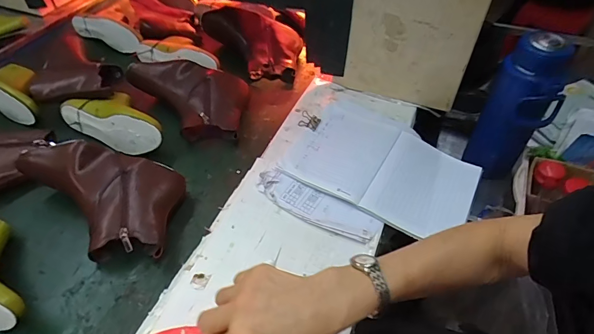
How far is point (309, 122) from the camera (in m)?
0.70
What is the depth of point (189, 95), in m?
0.73
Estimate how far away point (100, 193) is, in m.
0.54
